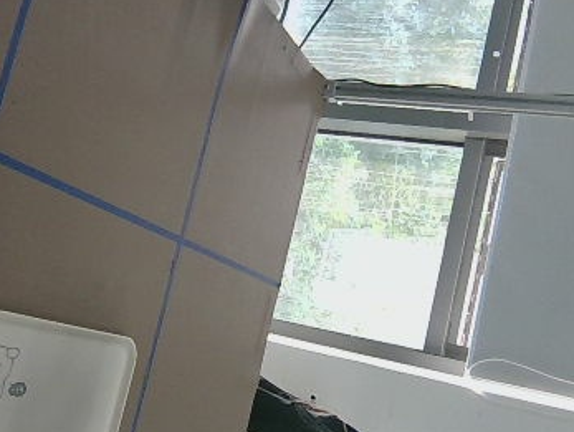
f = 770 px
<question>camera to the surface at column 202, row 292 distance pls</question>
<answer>around 116.8 cm</answer>
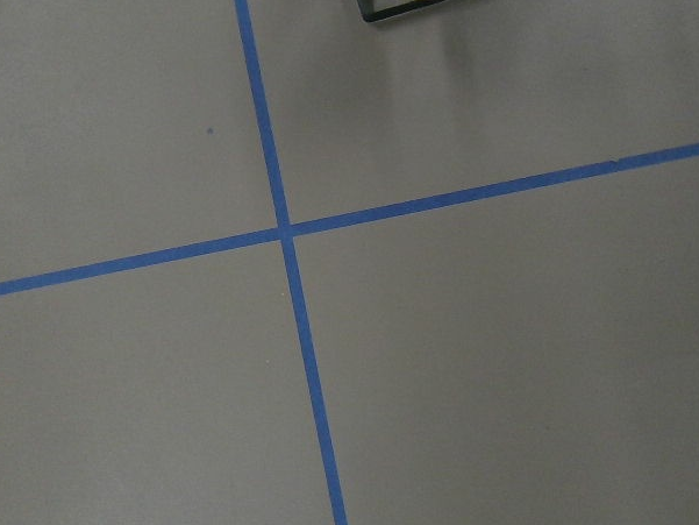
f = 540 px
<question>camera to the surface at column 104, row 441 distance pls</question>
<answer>around 44.4 cm</answer>
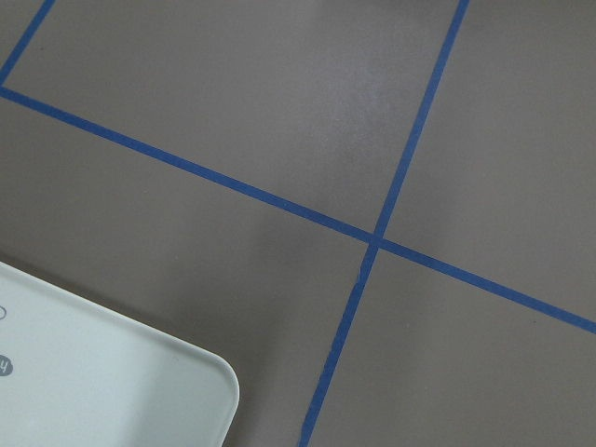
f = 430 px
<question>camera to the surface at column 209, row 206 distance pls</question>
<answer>around 40.8 cm</answer>
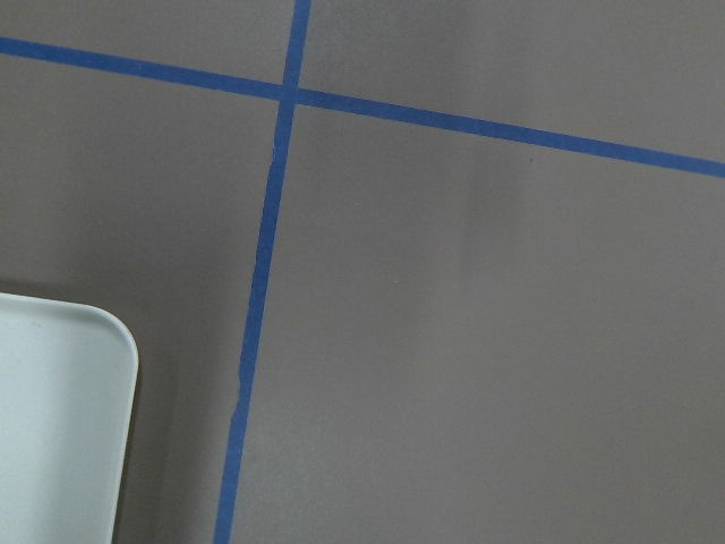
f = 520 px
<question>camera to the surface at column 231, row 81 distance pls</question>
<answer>around 32.9 cm</answer>
